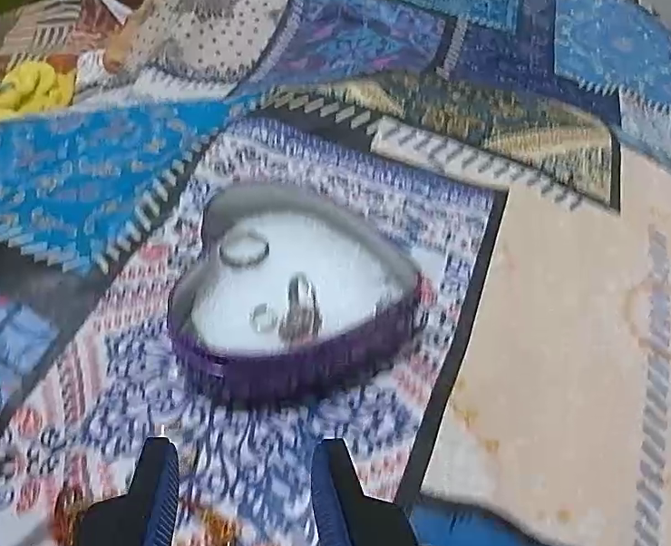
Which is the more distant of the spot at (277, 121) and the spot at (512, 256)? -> spot at (277, 121)
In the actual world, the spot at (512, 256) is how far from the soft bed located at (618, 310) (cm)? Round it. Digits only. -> 6
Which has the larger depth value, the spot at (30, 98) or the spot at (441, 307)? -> spot at (30, 98)
